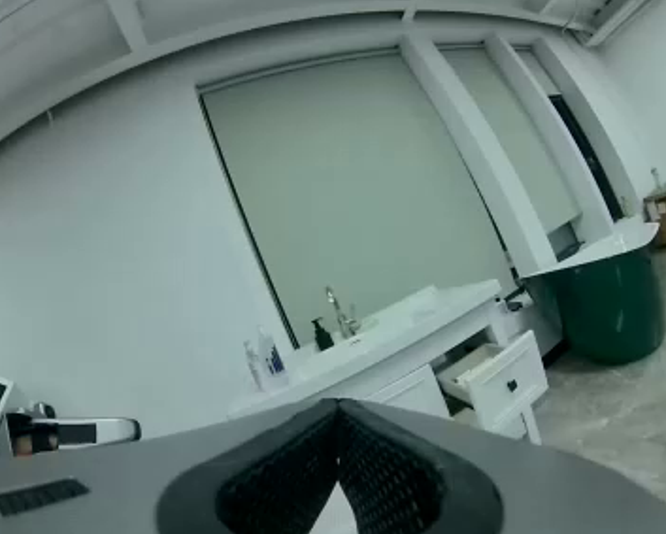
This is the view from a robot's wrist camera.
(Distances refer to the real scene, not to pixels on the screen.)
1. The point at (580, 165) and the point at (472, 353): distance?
roughly 2.04 metres
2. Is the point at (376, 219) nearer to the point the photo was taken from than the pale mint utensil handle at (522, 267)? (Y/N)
not in this picture
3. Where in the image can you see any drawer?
(497, 380)
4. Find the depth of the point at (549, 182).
roughly 1.90 metres
